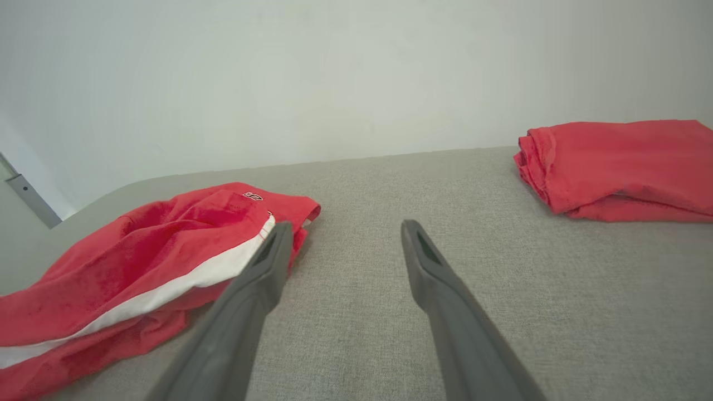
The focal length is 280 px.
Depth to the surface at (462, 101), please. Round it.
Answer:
54 cm
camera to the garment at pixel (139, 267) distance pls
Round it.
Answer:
23 cm
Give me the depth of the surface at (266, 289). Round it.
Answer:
8 cm
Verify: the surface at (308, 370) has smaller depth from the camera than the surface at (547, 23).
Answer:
yes
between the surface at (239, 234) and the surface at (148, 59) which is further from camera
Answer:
the surface at (148, 59)
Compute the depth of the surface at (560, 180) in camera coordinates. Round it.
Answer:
25 cm
